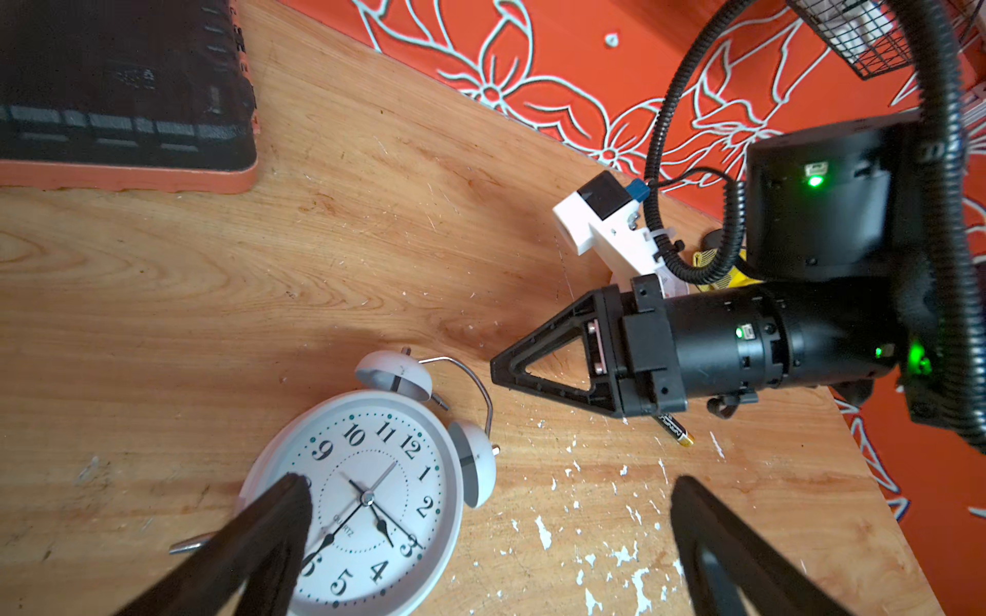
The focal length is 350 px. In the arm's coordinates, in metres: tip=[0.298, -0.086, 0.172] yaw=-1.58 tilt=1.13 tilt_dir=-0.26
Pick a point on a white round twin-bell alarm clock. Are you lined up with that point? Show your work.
White round twin-bell alarm clock: pixel (367, 501)
Going straight down, the gripper lands at: (398, 519)
Error right in the image: about -0.016 m
Error up in the image: about 0.007 m
Image right, in the arm's axes = (cos(yaw), sin(yaw)) = (cos(-1.58), sin(-1.58)) = (-0.009, -1.000)
Image up, in the arm's axes = (-sin(yaw), cos(yaw)) = (1.000, -0.009)
Move = error right * image right + error up * image up = -0.016 * (-0.009, -1.000) + 0.007 * (1.000, -0.009) = (0.007, 0.016) m
Target = tip + move = (0.298, -0.086) + (0.007, 0.016) = (0.305, -0.070) m
Distance to move = sqrt(0.007^2 + 0.016^2) = 0.017 m
Lined up (within 0.02 m)? 0.017 < 0.02, so yes
